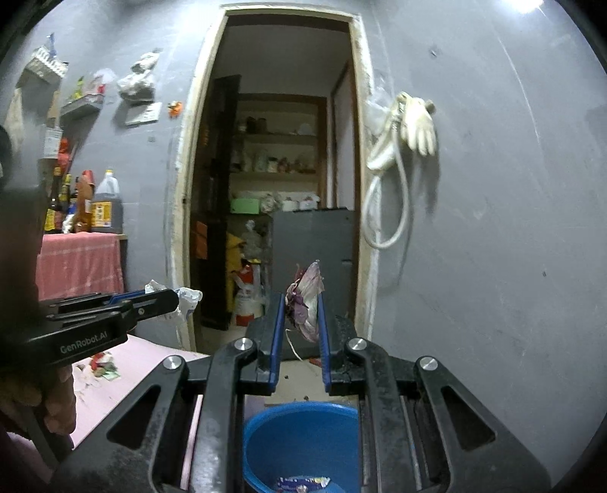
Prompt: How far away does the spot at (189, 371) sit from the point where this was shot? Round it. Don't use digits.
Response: six centimetres

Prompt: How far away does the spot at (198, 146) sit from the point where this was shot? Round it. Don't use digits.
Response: eighty-four centimetres

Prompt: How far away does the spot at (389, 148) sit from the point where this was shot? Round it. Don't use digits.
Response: sixty-nine centimetres

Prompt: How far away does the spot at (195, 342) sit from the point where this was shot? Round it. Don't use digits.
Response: eighty-five centimetres

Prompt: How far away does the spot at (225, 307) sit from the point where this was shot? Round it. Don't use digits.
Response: one hundred sixty-two centimetres

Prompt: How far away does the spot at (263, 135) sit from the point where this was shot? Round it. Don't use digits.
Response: two hundred one centimetres

